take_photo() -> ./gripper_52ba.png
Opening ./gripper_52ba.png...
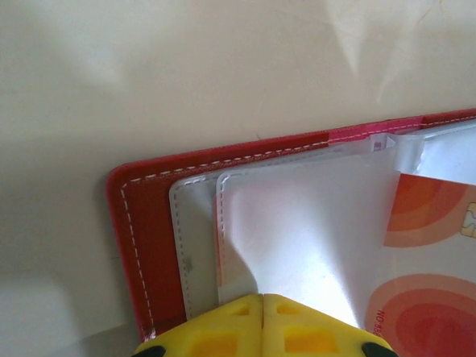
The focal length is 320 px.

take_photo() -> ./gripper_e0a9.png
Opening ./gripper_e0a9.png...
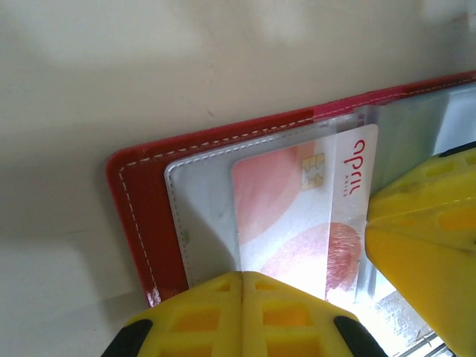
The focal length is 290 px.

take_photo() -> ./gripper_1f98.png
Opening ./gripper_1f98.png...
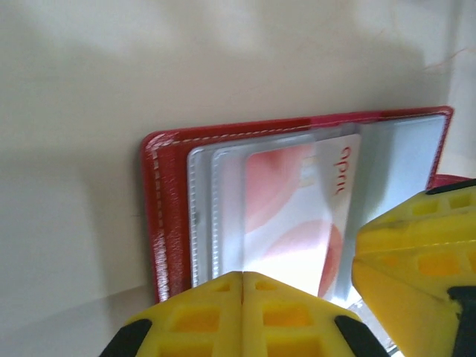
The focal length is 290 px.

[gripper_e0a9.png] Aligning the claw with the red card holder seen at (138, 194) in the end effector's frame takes 2.6 cm left and 3.7 cm up.
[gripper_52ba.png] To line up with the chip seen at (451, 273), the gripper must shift right.
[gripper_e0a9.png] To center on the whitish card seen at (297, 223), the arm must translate right.
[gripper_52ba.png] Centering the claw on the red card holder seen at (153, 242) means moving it 2.5 cm left and 3.1 cm up.
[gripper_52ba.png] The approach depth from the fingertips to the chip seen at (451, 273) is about 0.6 cm.
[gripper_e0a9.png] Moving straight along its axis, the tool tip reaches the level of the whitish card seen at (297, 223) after 1.5 cm.
